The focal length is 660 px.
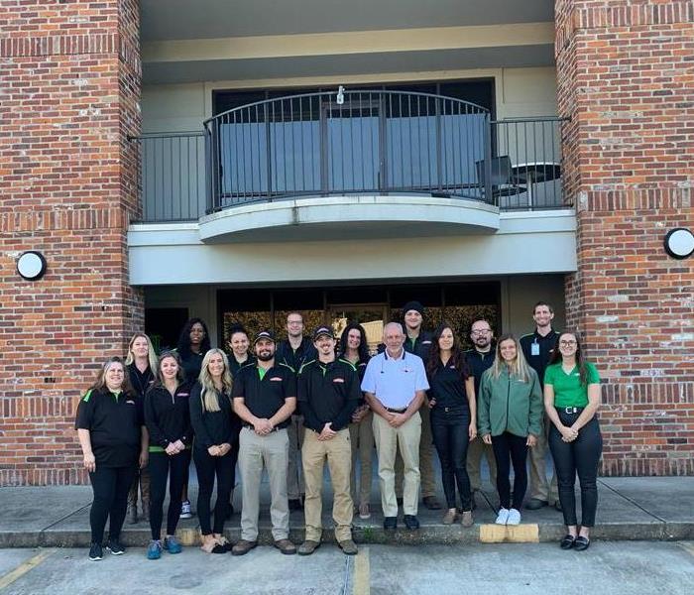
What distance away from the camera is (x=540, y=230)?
8.09 m

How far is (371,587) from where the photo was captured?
15.7ft

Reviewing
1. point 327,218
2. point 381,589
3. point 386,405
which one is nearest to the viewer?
point 381,589

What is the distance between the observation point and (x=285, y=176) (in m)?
7.82

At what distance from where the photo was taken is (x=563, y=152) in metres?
8.51

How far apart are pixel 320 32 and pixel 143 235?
422cm

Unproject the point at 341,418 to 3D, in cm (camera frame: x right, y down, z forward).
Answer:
(-5, 101, 548)

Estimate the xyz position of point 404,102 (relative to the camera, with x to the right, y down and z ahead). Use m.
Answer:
(0.91, -3.06, 10.42)

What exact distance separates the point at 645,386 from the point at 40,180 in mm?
7562

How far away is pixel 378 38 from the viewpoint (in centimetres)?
994

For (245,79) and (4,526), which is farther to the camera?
(245,79)

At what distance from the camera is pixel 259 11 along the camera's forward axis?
9289 mm

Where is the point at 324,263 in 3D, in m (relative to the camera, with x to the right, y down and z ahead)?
(-0.28, -0.42, 8.23)

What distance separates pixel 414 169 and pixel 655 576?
643 cm

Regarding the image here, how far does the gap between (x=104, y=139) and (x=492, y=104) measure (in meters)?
5.96

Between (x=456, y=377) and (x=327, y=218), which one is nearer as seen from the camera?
(x=456, y=377)

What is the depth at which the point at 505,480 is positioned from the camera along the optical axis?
224 inches

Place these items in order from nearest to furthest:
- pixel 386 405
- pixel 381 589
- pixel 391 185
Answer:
pixel 381 589, pixel 386 405, pixel 391 185

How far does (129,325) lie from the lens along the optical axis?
8109 mm

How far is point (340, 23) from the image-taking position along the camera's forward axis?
9711 millimetres

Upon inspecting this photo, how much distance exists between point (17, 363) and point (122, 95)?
347cm

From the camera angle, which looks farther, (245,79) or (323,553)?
(245,79)

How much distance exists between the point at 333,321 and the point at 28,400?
16.8 ft
